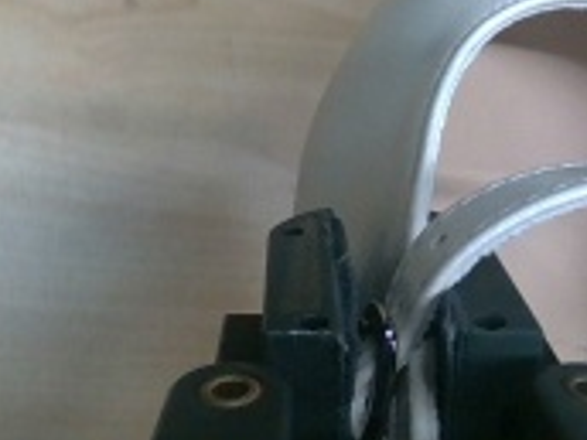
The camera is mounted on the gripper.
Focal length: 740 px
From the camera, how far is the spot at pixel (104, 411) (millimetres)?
Roughly 179 millimetres from the viewpoint.
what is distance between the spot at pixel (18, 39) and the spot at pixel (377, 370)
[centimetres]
Best guess: 15.9 centimetres.
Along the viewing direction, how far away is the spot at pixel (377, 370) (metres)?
Roughly 0.088 metres from the viewpoint.
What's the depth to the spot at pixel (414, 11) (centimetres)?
Roughly 11.4 centimetres.
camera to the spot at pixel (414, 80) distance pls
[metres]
That's 0.103 metres.
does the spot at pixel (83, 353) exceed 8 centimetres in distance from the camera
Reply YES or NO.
YES
